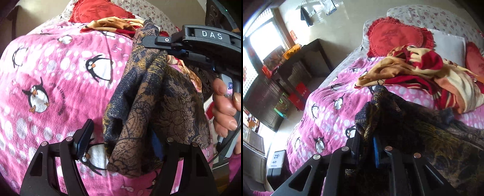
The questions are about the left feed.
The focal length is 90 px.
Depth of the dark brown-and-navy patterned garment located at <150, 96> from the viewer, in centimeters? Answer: about 8.1 centimeters
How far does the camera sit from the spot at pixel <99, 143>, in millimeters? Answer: about 86 millimeters
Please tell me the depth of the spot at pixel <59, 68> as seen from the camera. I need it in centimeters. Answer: about 9.7 centimeters
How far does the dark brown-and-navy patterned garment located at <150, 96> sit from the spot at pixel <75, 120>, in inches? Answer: about 2.9 inches
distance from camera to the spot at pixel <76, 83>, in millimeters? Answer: about 99 millimeters
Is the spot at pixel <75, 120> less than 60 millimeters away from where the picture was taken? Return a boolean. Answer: false
